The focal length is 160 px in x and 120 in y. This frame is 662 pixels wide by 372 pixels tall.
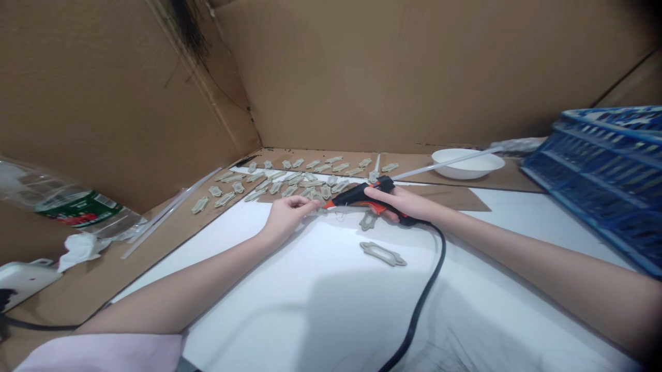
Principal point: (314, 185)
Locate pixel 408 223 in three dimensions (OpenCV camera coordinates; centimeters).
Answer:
(14.4, 7.7, 25.0)

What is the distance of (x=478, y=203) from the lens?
0.30m

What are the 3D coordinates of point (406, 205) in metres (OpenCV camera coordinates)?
(0.129, 0.038, 0.227)

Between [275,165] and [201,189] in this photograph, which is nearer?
[201,189]

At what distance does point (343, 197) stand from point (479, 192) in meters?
0.28

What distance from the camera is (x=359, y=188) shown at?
26.5cm

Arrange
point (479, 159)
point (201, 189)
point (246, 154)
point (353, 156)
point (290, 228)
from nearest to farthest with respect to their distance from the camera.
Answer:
point (290, 228)
point (479, 159)
point (201, 189)
point (353, 156)
point (246, 154)

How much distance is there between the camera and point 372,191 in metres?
0.24

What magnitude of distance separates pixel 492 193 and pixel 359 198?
0.27 meters

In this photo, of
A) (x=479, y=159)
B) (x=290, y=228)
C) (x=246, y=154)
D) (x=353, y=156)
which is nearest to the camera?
(x=290, y=228)

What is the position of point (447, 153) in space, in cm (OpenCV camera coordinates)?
(29.0, -9.4, 35.6)

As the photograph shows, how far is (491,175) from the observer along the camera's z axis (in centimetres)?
35.2

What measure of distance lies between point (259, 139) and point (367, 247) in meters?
0.61

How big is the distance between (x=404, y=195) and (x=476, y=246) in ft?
0.36

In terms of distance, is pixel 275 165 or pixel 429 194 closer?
pixel 429 194

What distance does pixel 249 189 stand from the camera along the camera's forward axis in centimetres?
40.6

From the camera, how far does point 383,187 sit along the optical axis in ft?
0.81

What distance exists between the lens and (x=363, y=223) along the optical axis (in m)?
0.28

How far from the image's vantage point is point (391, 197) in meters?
0.23

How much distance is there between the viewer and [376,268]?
21.5 centimetres

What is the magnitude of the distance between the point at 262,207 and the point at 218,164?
0.919 feet

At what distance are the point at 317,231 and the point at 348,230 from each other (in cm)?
5.2
